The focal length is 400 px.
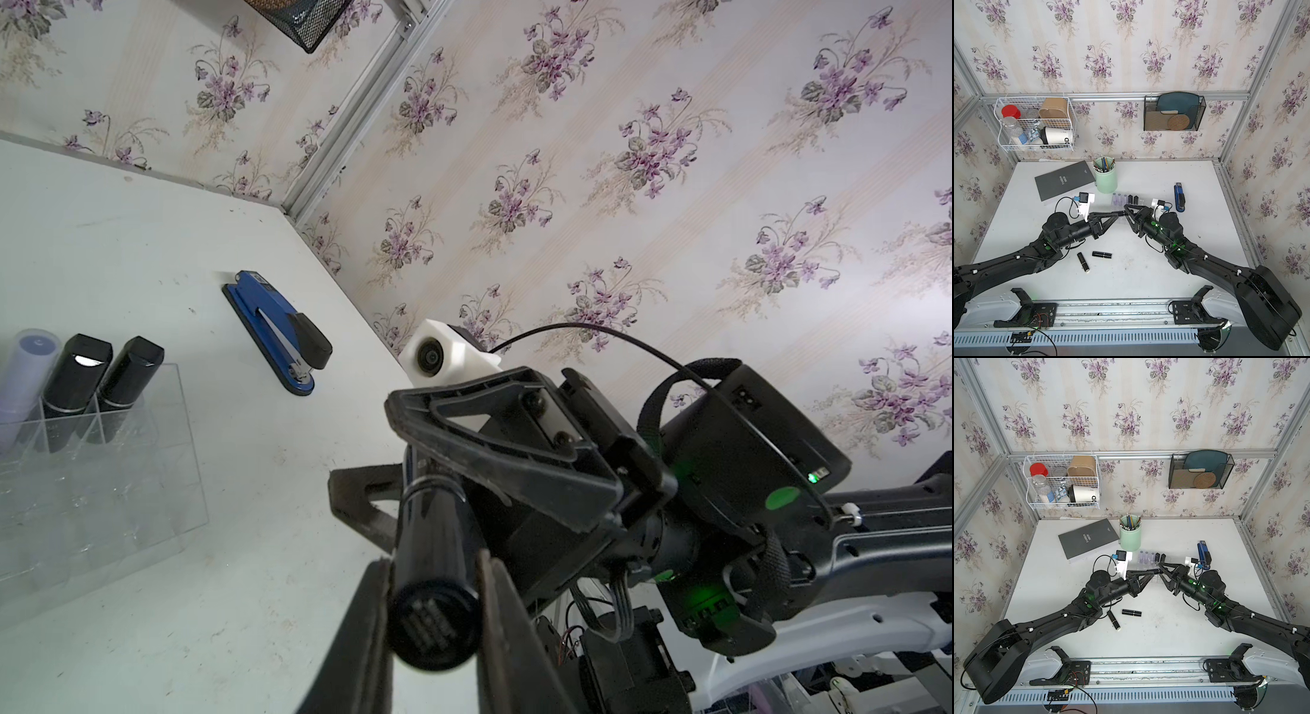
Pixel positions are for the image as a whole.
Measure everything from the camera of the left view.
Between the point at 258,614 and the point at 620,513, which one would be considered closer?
the point at 620,513

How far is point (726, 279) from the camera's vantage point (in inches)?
24.73

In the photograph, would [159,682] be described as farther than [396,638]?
Yes

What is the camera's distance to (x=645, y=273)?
2.144 ft

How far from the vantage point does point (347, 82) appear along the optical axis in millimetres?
668

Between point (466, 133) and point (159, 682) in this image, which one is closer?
point (159, 682)

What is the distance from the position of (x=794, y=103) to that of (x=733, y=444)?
608mm

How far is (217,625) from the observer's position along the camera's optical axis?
24.9 cm

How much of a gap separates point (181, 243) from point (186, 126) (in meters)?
0.198

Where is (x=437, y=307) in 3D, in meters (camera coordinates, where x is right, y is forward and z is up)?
(-0.075, 0.745, 0.087)

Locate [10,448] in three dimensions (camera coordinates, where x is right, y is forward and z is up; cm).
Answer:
(-24.3, 18.6, -4.5)

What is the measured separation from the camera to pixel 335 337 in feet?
1.866

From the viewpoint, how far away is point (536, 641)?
0.231ft

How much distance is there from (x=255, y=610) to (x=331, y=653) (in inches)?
10.85

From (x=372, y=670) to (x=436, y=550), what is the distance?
24 millimetres

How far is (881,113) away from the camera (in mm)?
562

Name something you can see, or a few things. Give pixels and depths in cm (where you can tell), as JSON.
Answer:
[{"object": "glossy black lipstick", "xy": [426, 545], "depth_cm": 8.6}, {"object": "organizer", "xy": [140, 494]}]

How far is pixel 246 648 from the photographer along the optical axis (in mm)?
254
